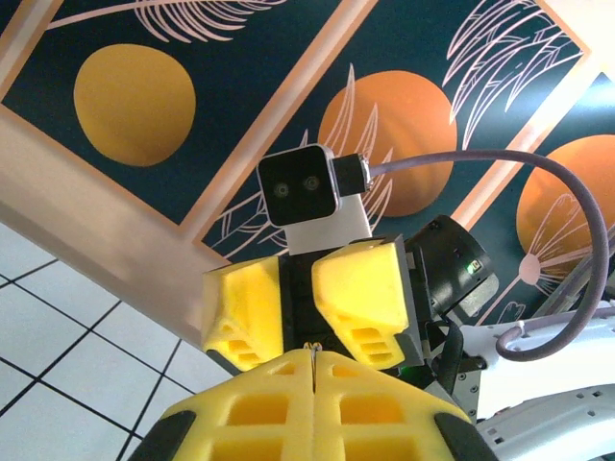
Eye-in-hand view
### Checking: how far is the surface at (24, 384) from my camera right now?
around 0.333 m

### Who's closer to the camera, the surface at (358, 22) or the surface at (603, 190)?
the surface at (358, 22)

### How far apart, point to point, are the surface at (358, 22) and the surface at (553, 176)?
around 0.410 m

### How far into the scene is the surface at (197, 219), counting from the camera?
around 0.609 m

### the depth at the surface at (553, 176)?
around 0.638 m

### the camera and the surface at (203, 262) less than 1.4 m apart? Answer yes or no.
yes

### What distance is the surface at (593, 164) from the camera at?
around 0.640 m

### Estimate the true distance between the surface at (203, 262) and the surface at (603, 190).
around 0.695 m

